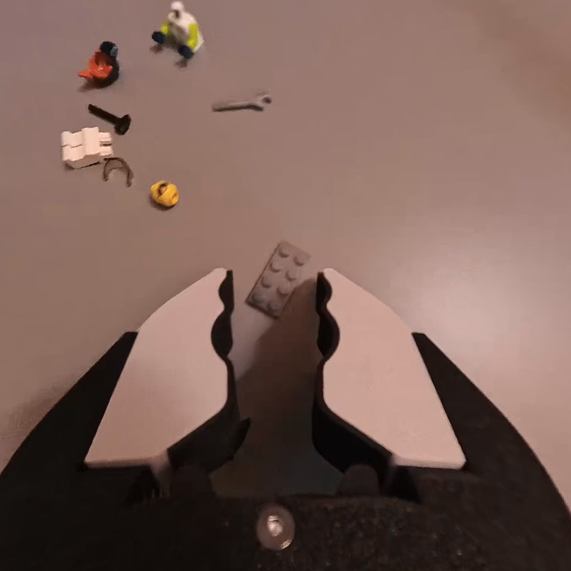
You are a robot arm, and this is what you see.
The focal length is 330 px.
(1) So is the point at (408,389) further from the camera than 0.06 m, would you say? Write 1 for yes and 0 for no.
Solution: 1
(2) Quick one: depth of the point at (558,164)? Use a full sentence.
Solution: The distance between the camera and the point at (558,164) comes out to 0.165 m.
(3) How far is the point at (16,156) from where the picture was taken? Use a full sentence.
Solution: The distance between the camera and the point at (16,156) comes out to 0.167 m.
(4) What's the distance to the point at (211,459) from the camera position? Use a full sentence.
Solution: The point at (211,459) lies at roughly 0.071 m from the camera.
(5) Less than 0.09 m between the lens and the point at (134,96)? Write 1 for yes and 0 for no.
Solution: 0
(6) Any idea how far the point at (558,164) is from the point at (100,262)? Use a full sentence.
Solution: From the point at (558,164) to the point at (100,262) it is 0.224 m.
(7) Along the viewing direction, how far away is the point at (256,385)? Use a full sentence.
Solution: The range from the camera to the point at (256,385) is 0.143 m.
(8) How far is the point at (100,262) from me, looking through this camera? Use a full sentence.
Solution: From the viewpoint of this photo, the point at (100,262) is 0.155 m away.
